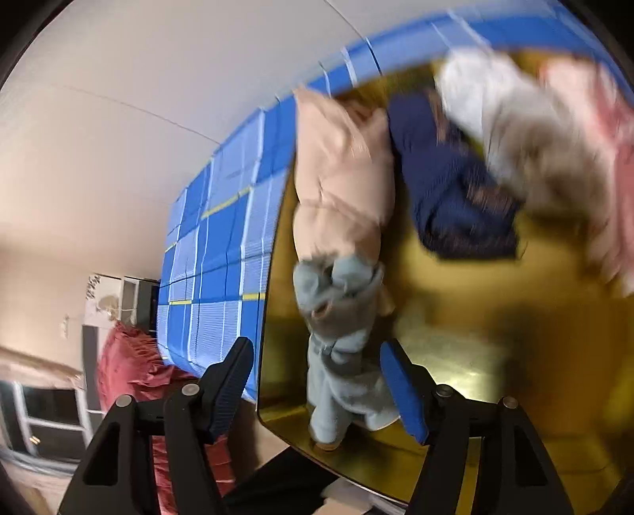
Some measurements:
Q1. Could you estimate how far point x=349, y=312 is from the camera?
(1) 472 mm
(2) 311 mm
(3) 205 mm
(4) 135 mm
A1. 4

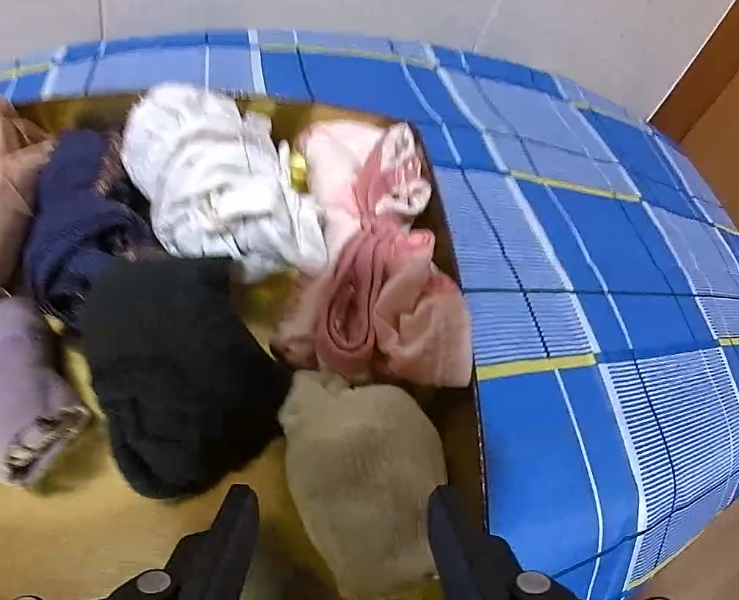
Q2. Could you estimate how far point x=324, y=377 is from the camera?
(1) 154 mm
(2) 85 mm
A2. 1

